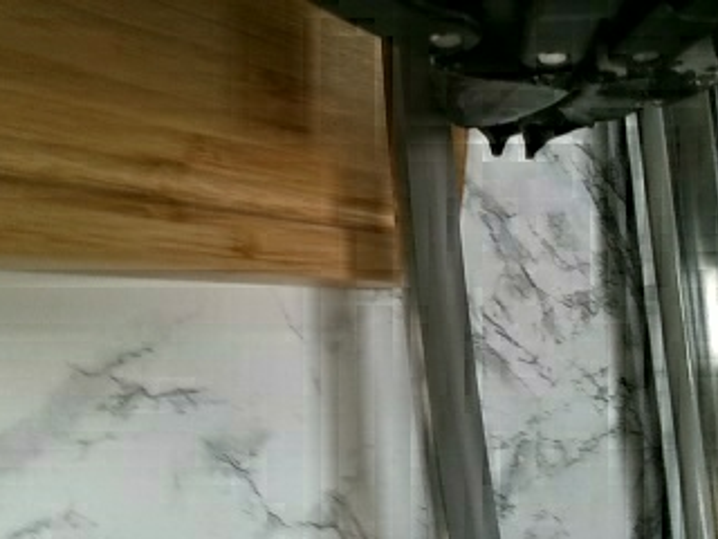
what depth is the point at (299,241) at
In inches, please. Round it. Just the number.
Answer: 7
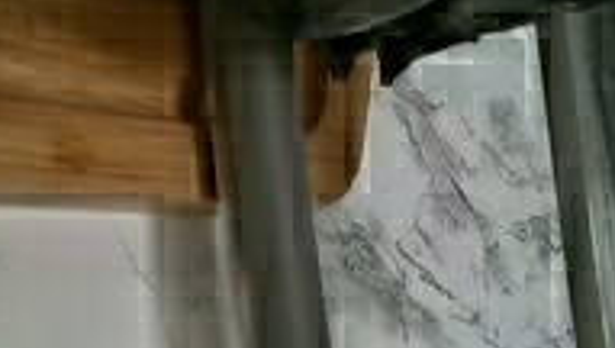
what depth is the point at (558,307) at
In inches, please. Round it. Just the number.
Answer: 12
